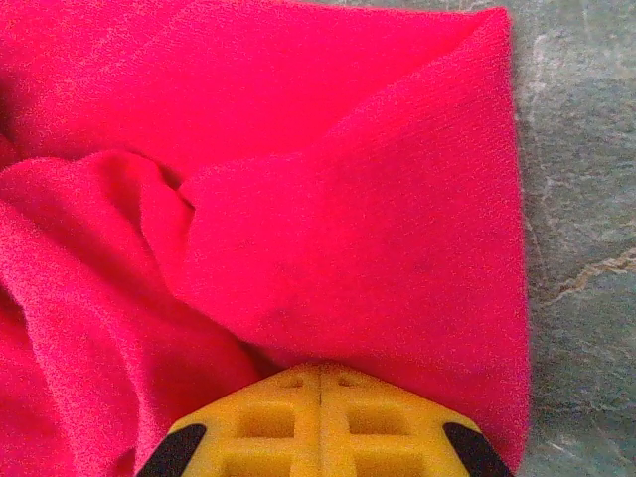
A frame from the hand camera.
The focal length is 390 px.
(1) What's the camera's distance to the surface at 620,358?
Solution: About 2.8 inches.
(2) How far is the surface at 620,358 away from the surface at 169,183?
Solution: About 4.3 inches.
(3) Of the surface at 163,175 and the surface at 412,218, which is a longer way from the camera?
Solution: The surface at 163,175.
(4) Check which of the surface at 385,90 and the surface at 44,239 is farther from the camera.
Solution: The surface at 44,239.
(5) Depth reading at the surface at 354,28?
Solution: About 3.3 inches.
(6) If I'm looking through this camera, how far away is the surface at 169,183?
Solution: About 4.2 inches.
